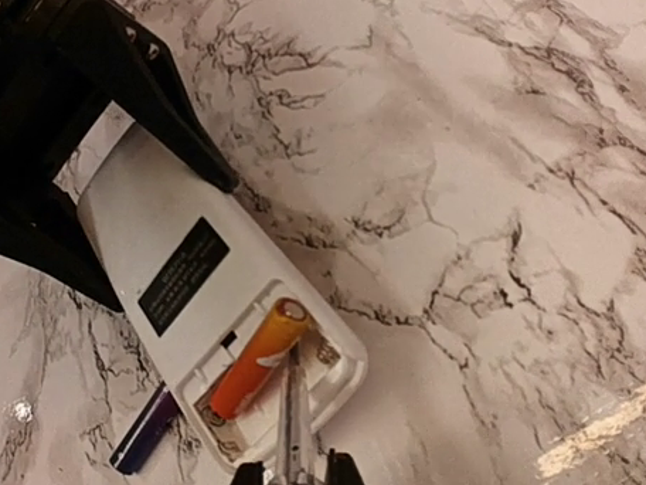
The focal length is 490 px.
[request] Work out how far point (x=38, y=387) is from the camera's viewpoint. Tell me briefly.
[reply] The depth is 19.4 centimetres.
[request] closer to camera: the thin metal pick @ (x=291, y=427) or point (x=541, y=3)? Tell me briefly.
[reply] the thin metal pick @ (x=291, y=427)
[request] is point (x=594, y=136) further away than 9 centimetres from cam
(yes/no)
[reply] yes
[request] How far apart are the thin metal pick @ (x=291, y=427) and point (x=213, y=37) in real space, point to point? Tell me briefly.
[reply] approx 24.8 centimetres
